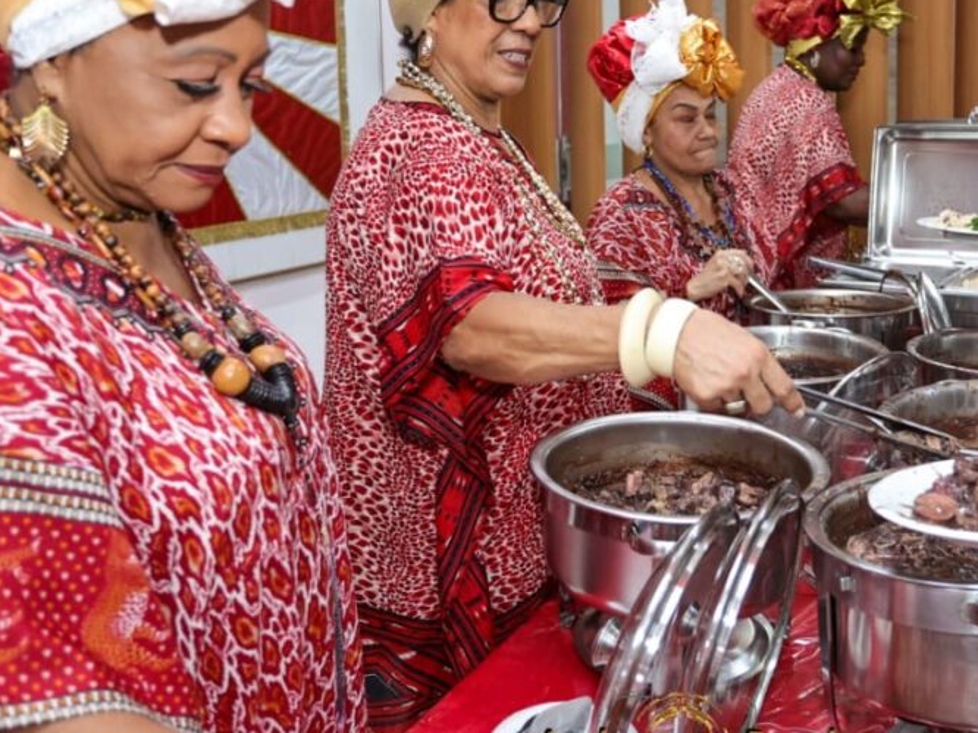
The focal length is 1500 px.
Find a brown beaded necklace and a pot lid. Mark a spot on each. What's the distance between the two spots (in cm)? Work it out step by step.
Brown beaded necklace: at (160, 300), depth ≈ 109.5 cm
Pot lid: at (751, 611), depth ≈ 123.8 cm
Difference in the image plane ≈ 50.7 cm
Depth difference = 123.8 - 109.5 = 14.3 cm
Straight-line distance = √(difference in the image plane² + depth difference²) = √(50.7² + 14.3²) = 52.7 cm
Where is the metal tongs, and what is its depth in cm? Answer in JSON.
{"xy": [870, 416], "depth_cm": 165.7}
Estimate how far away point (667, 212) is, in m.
2.45
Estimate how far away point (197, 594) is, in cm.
105.6
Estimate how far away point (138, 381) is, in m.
1.04
